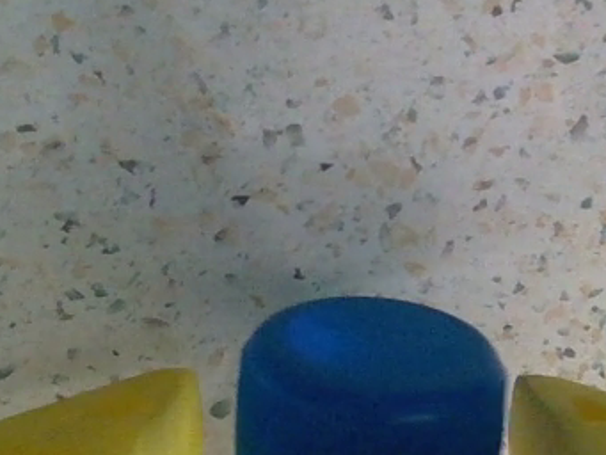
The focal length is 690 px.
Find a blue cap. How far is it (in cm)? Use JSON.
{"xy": [370, 397], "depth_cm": 8.3}
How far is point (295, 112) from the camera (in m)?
0.100
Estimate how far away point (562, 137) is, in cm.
11.1
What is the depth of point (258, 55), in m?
0.097
